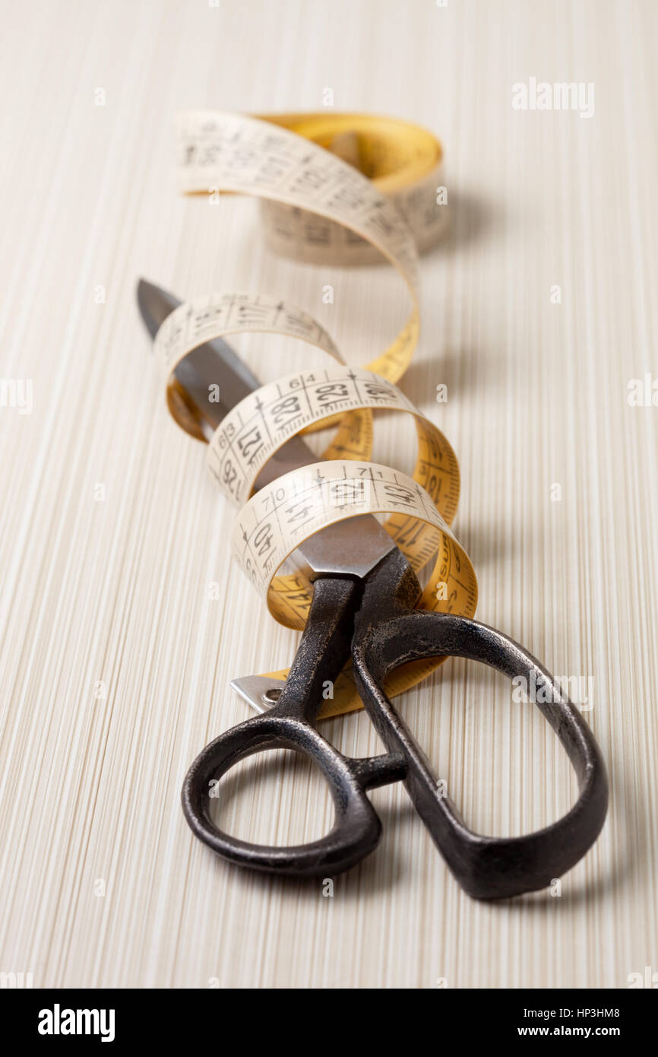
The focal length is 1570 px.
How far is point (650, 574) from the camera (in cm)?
44.8
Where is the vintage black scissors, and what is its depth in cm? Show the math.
Pixel: (375, 650)
Edges: (138, 290), (498, 896)
Size in the image = sqrt((498 - 138)**2 + (896 - 290)**2) = 705 px
Physical size ~ 17.4 cm
Distance = focal length * physical size / size in the image = 1570 * 17.4 / 705 = 38.7 cm
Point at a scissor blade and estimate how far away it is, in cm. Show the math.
Pixel: (294, 455)
Edges: (137, 285), (365, 573)
Size in the image = sqrt((365 - 137)**2 + (573 - 285)**2) = 367 px
Physical size ~ 11.3 cm
Distance = focal length * physical size / size in the image = 1570 * 11.3 / 367 = 48.3 cm
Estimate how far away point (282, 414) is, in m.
0.438
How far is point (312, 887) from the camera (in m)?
0.382
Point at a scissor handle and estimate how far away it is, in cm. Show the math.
Pixel: (422, 785)
Edges: (374, 576), (558, 877)
Size in the image = sqrt((558 - 374)**2 + (877 - 576)**2) = 353 px
Physical size ~ 8.4 cm
Distance = focal length * physical size / size in the image = 1570 * 8.4 / 353 = 37.4 cm
